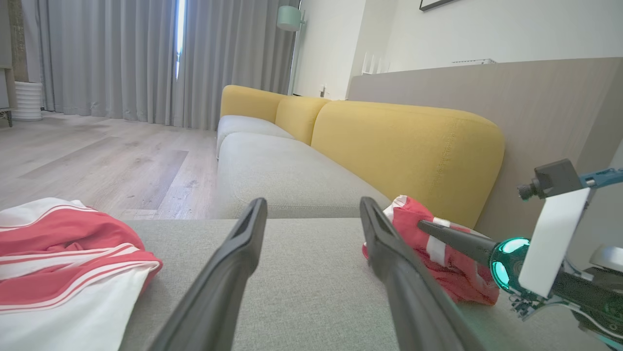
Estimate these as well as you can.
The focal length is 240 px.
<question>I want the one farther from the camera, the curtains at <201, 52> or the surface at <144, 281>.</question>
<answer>the curtains at <201, 52></answer>
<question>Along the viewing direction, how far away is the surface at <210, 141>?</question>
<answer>2736 millimeters</answer>
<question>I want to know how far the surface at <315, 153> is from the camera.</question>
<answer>1300 millimeters</answer>
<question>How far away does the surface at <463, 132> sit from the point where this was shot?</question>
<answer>725 millimeters</answer>
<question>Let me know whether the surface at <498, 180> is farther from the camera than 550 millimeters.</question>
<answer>yep</answer>
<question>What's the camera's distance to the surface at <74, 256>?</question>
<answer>224 millimeters</answer>
